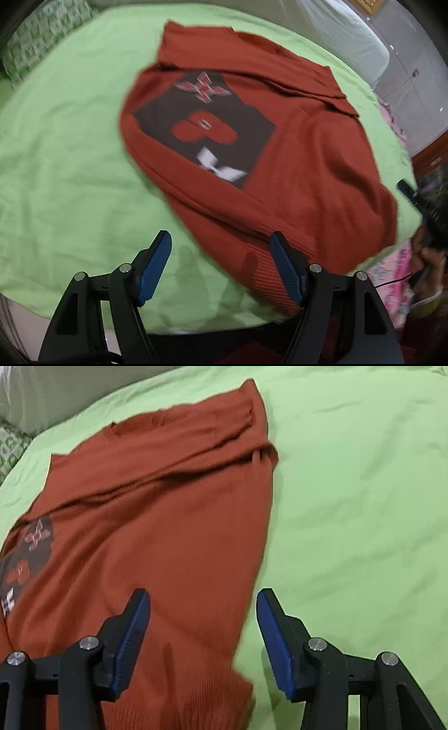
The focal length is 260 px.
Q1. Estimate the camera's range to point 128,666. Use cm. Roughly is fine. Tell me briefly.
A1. About 8 cm.

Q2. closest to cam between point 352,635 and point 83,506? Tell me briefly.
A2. It's point 352,635.

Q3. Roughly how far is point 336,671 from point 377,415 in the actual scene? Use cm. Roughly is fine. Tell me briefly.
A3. That's roughly 31 cm.

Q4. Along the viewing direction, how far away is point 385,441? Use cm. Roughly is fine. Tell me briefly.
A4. I'd say 21 cm.

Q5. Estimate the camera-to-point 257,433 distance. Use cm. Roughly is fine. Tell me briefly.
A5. The depth is 27 cm.

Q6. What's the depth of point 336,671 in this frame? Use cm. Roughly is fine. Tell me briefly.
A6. Estimated at 7 cm.

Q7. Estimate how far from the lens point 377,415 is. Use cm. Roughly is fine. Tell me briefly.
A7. The camera is 24 cm from point 377,415.

